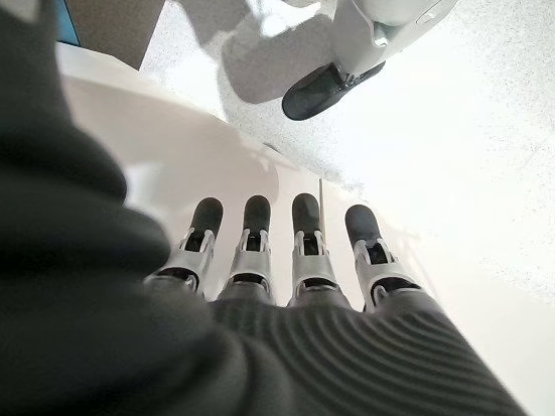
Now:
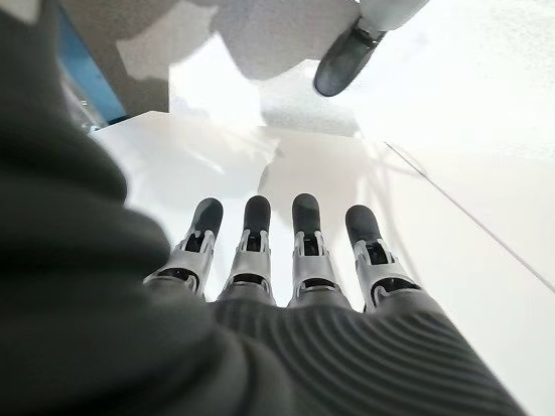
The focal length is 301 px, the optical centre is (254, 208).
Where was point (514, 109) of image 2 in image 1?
[457, 202]
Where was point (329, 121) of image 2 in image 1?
[285, 145]
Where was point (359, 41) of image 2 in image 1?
[332, 78]
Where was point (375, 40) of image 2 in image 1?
[345, 83]
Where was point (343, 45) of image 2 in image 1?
[318, 77]
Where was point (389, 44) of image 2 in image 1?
[362, 95]
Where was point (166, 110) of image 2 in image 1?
[135, 67]
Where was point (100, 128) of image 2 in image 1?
hidden
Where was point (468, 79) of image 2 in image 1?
[423, 157]
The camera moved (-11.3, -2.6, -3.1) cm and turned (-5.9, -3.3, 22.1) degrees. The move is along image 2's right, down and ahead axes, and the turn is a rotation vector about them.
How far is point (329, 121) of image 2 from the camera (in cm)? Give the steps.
In image 1: (285, 145)
Lens distortion: small
Corrected for the turn = (285, 145) rotated by (5.9, 3.3, -22.1) degrees = (270, 101)
Disparity in x = 270 − 329 = -59 px
Pixels from centre = 270 − 254 = 16 px
Depth = (focal length × move right − pixels from centre × move ahead) / disparity = (301 × (-11.3) − 16 × (-3.1)) / (-59) = (-3401.3 − (-49.6)) / (-59) = -3351.7 / (-59) = 56.8 cm
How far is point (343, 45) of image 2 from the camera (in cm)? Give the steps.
In image 1: (318, 77)
Lens distortion: small
Corrected for the turn = (318, 77) rotated by (5.9, 3.3, -22.1) degrees = (276, 18)
Disparity in x = 276 − 343 = -67 px
Pixels from centre = 276 − 254 = 22 px
Depth = (focal length × move right − pixels from centre × move ahead) / disparity = (301 × (-11.3) − 22 × (-3.1)) / (-67) = (-3401.3 − (-68.2)) / (-67) = -3333.1 / (-67) = 49.7 cm
